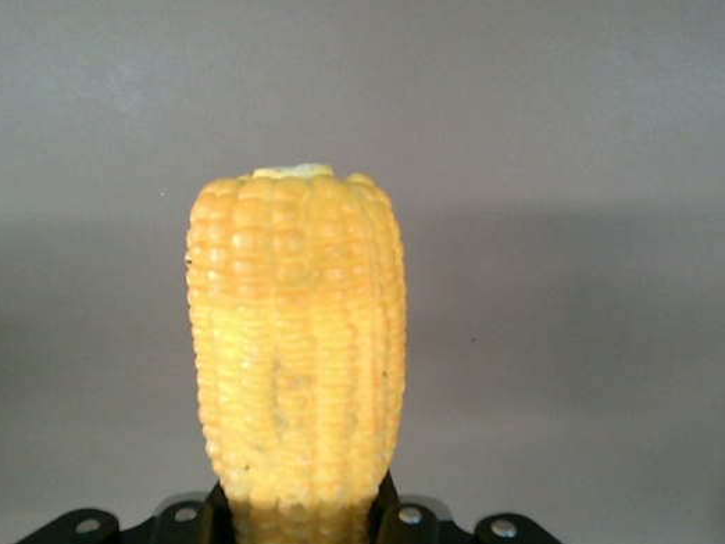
- From the camera, how far is the corn at (297,360)?
- about 0.110 m
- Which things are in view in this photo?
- A yellow corn cob and two black gripper fingers are in view against a grey background.
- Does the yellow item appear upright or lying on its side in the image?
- Upright
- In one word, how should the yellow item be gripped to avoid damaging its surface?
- Gently
- closer one? point (663,115) / point (470,444)
- point (663,115)
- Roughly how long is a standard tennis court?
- About 24 metres
- Can you tell if point (52,154) is closer to the camera than point (695,430)?
- yep
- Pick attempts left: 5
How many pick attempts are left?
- 5 attempts
